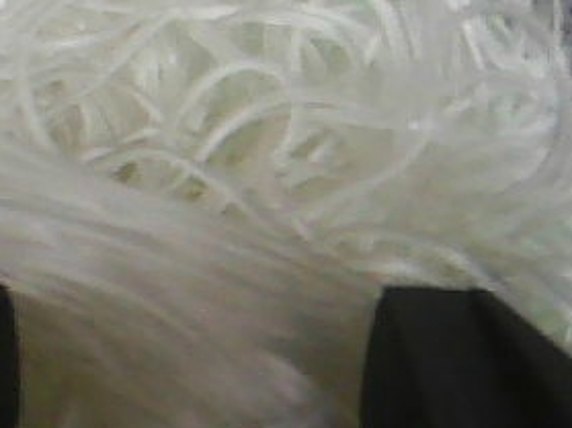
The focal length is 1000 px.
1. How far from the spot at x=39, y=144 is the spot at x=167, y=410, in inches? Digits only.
1.8
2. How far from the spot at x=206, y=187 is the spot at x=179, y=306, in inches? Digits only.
0.9
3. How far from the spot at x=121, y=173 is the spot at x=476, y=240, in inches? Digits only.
2.2
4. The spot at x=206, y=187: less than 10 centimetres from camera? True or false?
False.
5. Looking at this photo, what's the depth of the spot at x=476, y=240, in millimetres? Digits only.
161
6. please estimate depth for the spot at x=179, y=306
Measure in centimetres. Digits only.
13.3
